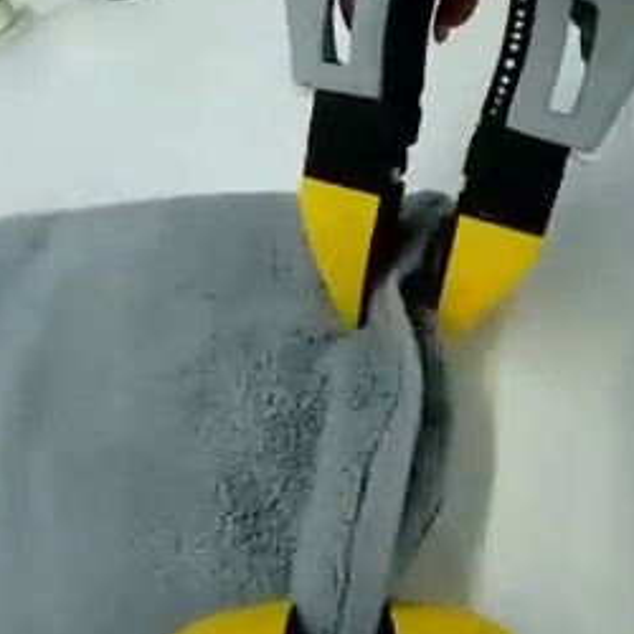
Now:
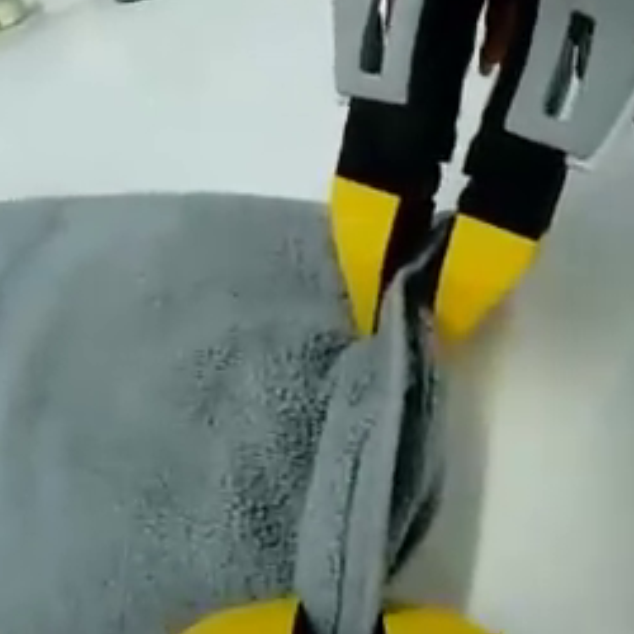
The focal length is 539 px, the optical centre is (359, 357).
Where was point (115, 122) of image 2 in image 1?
[118, 127]
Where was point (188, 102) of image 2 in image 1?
[195, 101]
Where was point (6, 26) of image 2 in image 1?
out of view
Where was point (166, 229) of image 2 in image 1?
[186, 244]
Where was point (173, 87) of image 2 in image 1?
[177, 85]
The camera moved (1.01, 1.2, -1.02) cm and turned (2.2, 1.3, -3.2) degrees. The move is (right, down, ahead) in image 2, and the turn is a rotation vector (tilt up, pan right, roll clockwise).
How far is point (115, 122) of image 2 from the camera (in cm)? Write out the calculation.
Same point in image 1: (118, 127)
Lens distortion: too large to triangulate
Estimated depth ≈ 27.4 cm
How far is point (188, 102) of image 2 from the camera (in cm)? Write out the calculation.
Same point in image 1: (195, 101)
Lens distortion: too large to triangulate
Estimated depth ≈ 27.1 cm
